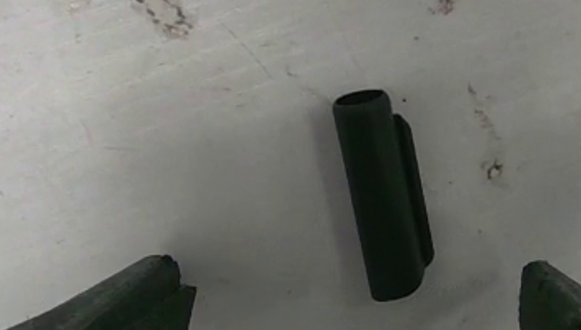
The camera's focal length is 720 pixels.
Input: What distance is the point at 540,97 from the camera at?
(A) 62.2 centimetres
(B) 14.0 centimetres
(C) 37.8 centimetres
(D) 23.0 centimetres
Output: B
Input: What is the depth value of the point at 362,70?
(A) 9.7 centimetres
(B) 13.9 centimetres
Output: B
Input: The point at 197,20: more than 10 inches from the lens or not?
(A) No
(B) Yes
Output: A
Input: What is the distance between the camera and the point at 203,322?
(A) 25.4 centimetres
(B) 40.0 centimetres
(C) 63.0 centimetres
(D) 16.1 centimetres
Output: D
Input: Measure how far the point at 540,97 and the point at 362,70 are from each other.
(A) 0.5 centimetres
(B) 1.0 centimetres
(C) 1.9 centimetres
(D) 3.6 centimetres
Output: D
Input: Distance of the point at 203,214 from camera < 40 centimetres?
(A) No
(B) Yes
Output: B
